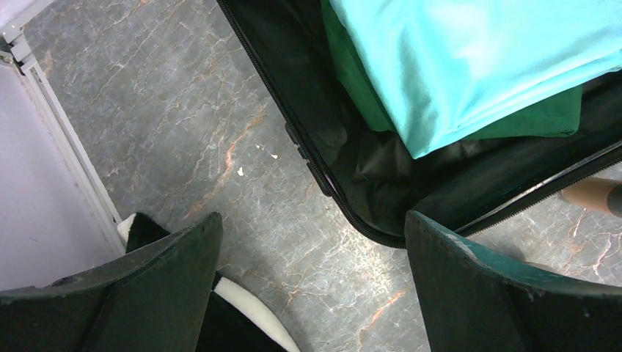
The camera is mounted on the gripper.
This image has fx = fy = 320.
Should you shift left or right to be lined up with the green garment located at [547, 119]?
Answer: right
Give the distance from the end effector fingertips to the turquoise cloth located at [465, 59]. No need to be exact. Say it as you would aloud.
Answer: two hundred seven millimetres
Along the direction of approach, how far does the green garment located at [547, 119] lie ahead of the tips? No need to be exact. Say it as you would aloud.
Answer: one hundred twelve millimetres
